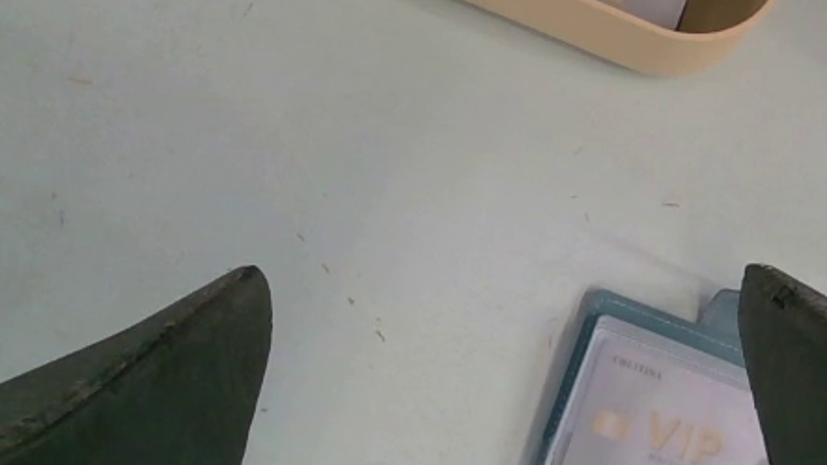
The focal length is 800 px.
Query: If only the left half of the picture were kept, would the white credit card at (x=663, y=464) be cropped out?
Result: yes
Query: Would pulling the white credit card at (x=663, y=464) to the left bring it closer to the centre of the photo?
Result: yes
